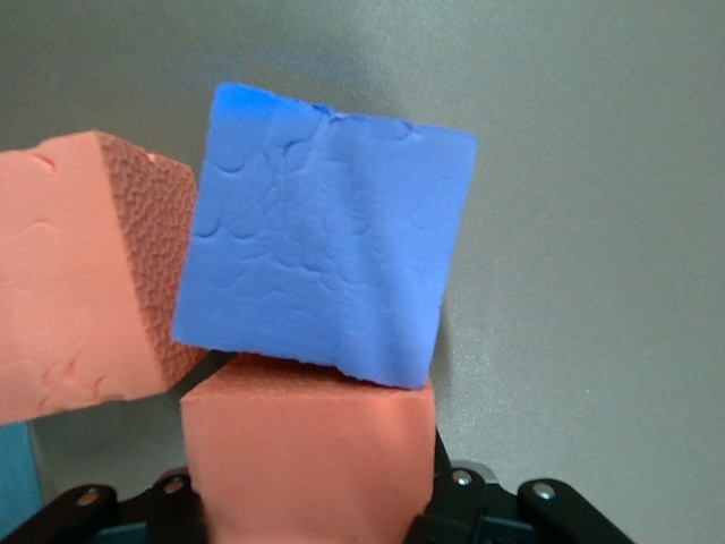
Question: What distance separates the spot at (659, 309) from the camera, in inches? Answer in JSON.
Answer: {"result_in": 6.4}

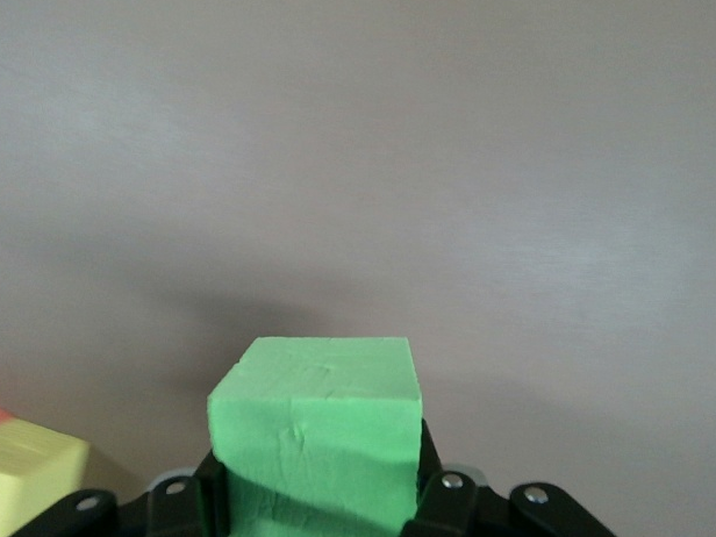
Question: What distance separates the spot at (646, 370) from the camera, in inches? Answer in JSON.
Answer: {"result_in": 11.4}

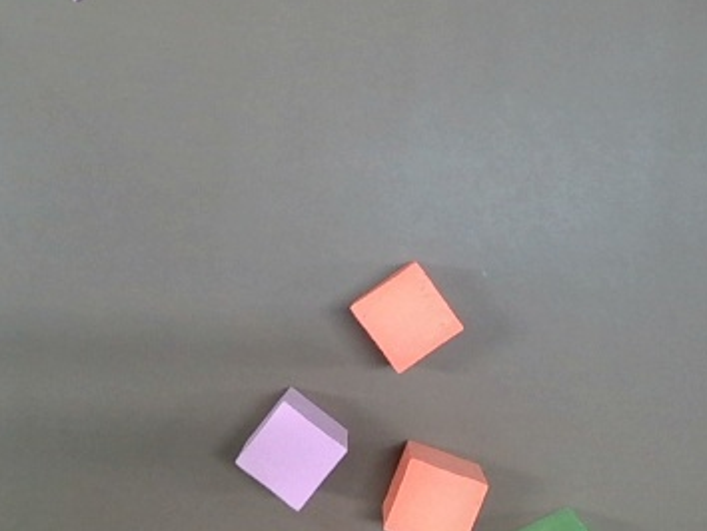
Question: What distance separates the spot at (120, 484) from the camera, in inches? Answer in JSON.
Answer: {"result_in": 25.0}

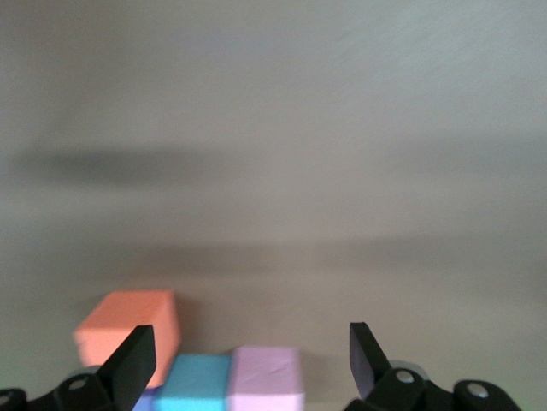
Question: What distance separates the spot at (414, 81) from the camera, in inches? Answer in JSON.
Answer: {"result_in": 10.3}

